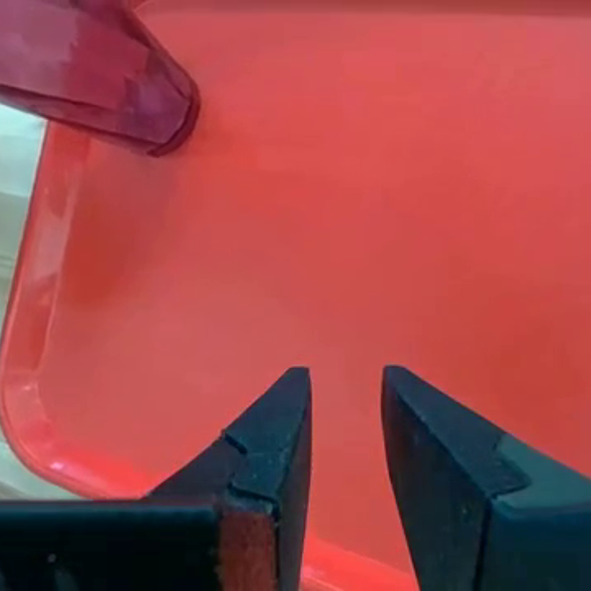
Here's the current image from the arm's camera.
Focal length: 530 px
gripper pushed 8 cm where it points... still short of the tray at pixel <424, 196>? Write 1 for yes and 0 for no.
1

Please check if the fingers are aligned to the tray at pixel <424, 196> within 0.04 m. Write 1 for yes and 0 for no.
0

